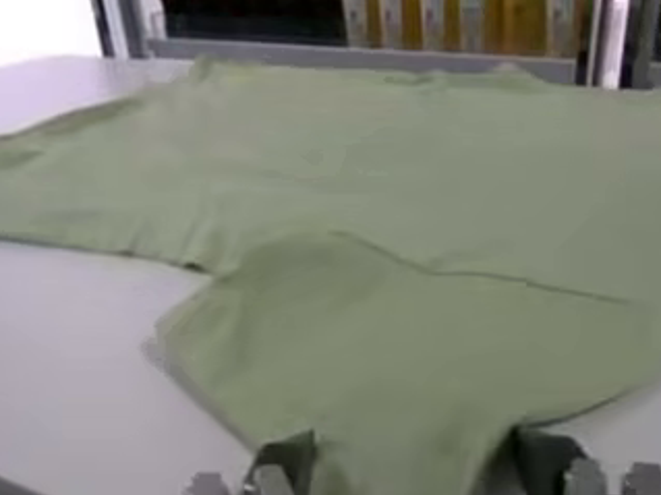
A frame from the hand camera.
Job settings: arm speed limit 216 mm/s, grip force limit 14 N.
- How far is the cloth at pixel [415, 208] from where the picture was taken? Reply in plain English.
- I'd say 16.2 in.
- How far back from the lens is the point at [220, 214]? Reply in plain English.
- I'd estimate 17.1 in.
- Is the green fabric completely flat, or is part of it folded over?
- Partly folded over
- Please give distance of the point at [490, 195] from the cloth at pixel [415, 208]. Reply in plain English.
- Best guess: 1.9 in.
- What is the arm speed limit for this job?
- The arm speed limit is 216 mm/s.
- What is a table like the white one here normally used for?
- Holding things to work on
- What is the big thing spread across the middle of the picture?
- It is a green piece of fabric that looks like a shirt.
